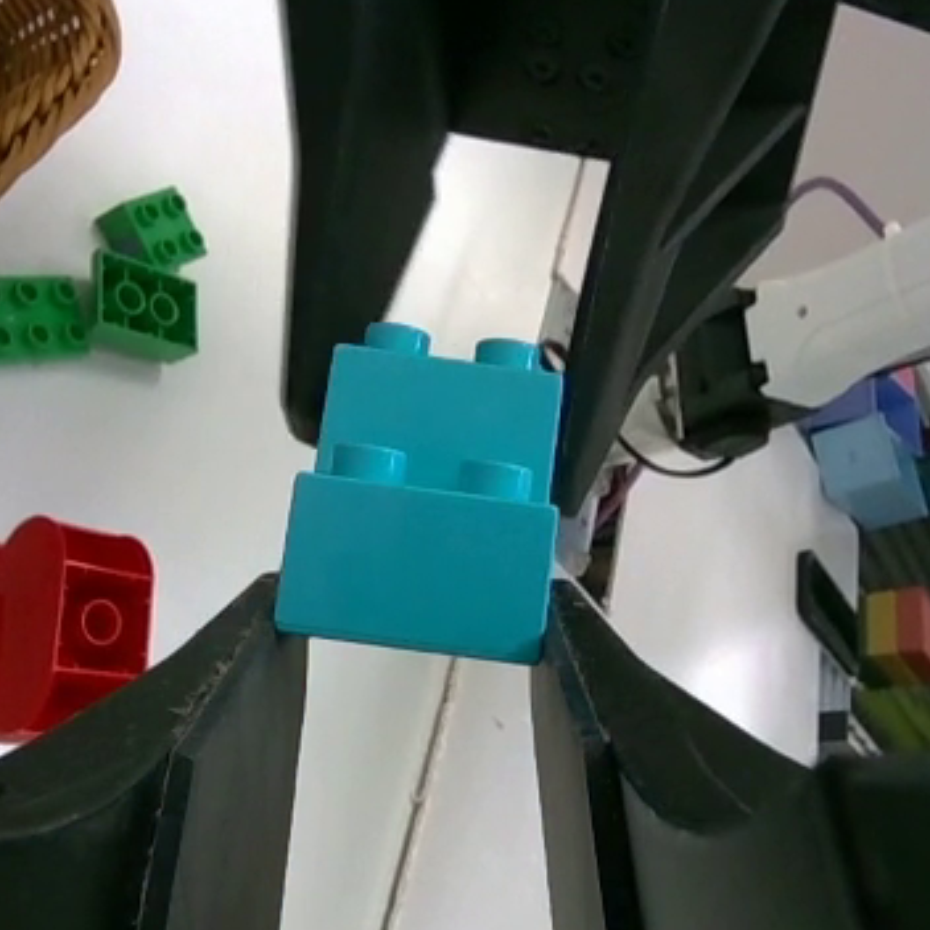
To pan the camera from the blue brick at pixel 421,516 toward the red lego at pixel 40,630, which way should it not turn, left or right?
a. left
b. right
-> b.
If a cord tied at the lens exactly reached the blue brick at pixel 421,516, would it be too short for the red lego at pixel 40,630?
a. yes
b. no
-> a.
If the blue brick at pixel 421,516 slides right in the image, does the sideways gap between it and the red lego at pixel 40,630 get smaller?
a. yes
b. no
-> b.
